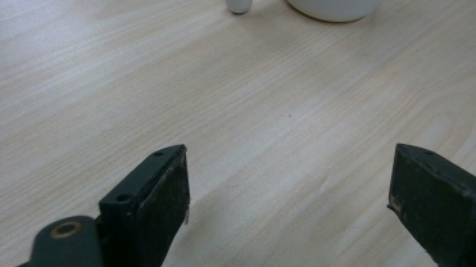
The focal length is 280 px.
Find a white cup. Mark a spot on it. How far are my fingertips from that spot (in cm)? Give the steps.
Where the fingertips would meet: pixel (292, 158), depth ≈ 11.4 cm
White cup: pixel (332, 1), depth ≈ 16.6 cm
Ahead = object depth - fingertip depth = 16.6 - 11.4 = 5.2 cm
Right of the fingertips ≈ 2.9 cm
Down from the fingertips ≈ -9.0 cm
Straight-line distance = √(ahead² + right² + down²) = √(5.2² + 2.9² + (-9.0)²) = 10.8 cm
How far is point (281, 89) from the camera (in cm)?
15.0
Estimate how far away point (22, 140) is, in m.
0.124
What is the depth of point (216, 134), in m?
0.133
